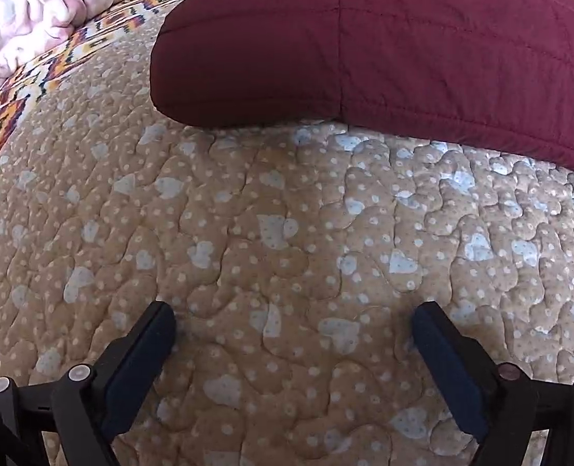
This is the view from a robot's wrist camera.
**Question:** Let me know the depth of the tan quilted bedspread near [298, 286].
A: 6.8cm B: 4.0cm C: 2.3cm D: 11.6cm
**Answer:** D

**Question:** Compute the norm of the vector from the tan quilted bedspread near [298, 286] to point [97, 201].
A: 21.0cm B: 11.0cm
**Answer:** B

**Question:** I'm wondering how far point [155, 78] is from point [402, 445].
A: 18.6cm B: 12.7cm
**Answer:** A

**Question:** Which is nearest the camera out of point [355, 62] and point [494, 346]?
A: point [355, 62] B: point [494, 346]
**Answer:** B

